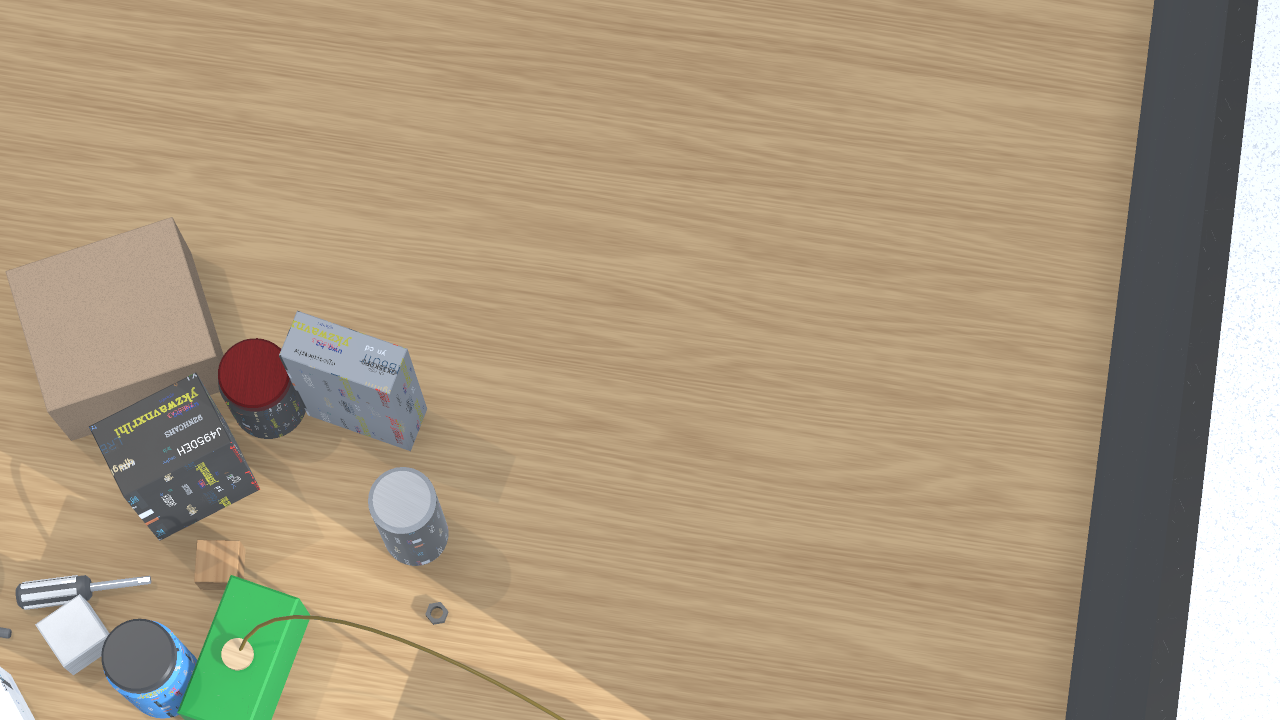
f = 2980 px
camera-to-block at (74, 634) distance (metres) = 2.37
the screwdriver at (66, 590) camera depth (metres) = 2.40
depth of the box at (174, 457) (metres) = 2.28
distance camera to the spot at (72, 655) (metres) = 2.37
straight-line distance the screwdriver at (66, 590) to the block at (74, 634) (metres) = 0.05
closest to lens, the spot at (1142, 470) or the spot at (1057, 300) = spot at (1142, 470)
